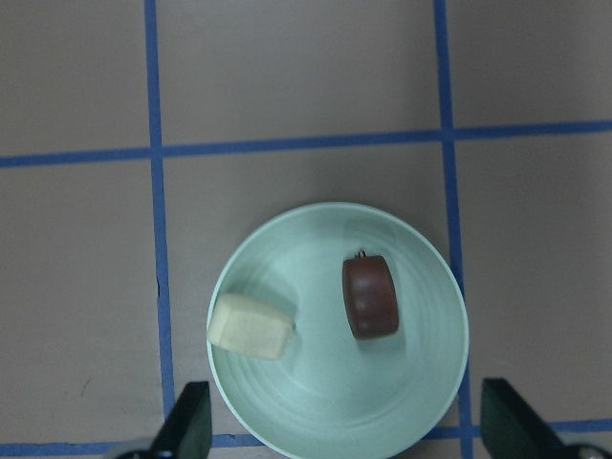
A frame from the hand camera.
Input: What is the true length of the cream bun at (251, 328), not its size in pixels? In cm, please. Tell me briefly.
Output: Estimated 5.9 centimetres.
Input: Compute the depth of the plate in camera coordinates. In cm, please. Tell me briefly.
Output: Depth: 36.2 centimetres.
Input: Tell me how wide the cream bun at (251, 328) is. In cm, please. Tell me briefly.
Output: About 4.0 centimetres.
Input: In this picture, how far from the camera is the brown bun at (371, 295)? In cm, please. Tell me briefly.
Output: Depth: 32.1 centimetres.
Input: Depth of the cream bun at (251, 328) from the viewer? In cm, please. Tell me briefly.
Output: Its depth is about 32.1 centimetres.
